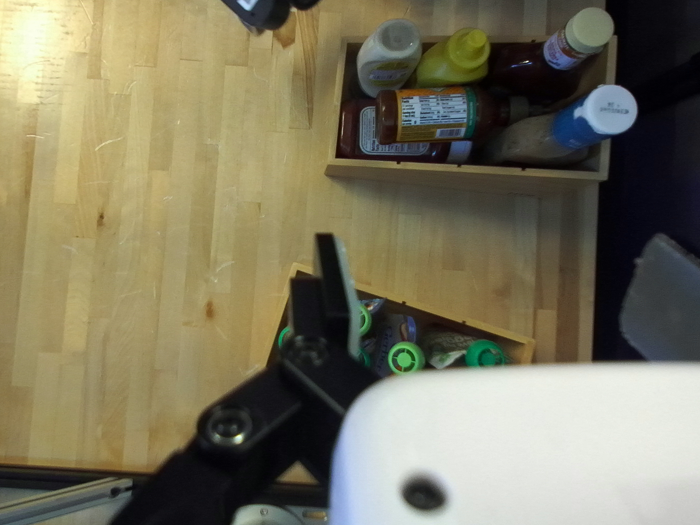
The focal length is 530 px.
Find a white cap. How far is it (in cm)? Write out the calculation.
Position in the image: (589, 28)
Endpoints: (574, 48), (604, 10)
Apparent size = √((604 − 574)² + (48 − 10)²) = 48 px
True size ≈ 3.9 cm
Depth = focal length × true size ÷ apparent size = 530 × 3.9 ÷ 48 = 43.1 cm
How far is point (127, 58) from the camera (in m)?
0.654
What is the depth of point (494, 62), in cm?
52.6
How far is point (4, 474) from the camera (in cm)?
60.8
